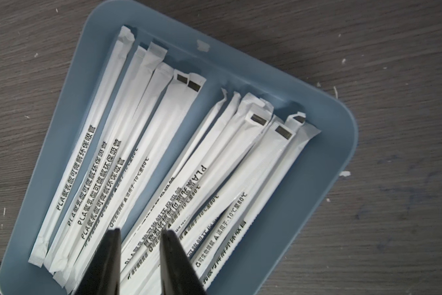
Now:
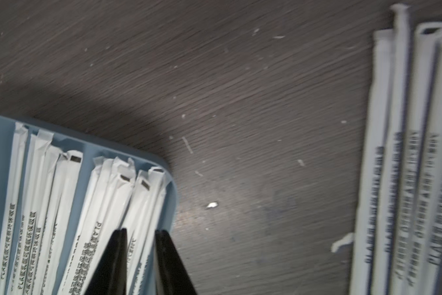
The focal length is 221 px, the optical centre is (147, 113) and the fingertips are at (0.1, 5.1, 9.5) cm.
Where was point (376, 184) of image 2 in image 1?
out of view
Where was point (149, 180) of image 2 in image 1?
[289, 128]
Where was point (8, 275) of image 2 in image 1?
[66, 206]
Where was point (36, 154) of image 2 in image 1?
[140, 71]
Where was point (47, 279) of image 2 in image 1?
[118, 219]
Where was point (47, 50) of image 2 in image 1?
out of view
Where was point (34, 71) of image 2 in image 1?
out of view
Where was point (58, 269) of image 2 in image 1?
[133, 211]
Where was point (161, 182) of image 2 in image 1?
[301, 133]
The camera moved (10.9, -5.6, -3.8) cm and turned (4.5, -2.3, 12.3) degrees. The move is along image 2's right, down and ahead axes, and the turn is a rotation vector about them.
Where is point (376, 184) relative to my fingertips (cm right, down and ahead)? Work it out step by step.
Same point in image 1: out of view, so can't triangulate
Depth ≈ 17.2 cm
Right of the camera ≈ 17.9 cm
Down from the camera ≈ 5.2 cm
Offset = (right, down, depth) - fingertips = (17.9, 5.2, 17.2) - (0.1, 5.1, 9.5) = (17.8, 0.1, 7.7) cm
Would closing now pinch that exact spot? no
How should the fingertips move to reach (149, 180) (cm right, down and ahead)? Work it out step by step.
Same point in image 1: (289, 128)
Lens distortion: small
Corrected for the turn = (289, 128) rotated by (-4.5, 2.3, -12.3) degrees = (304, 113)
Parallax in x = 304 - 149 = 155 px
Pixels from centre = 304 - 147 = 157 px
Depth = (focal length · move right - pixels from centre · move ahead) / parallax = (221 · 10.9 - 157 · (-3.8)) / 155 = (2408.9 - (-596.6)) / 155 = 3005.5 / 155 = 19.4 cm
Right of the camera ≈ 0.2 cm
Down from the camera ≈ 5.5 cm
Offset = (right, down, depth) - fingertips = (0.2, 5.5, 19.4) - (0.1, 5.1, 9.5) = (0.1, 0.4, 9.9) cm
Would closing now pinch that exact spot? no
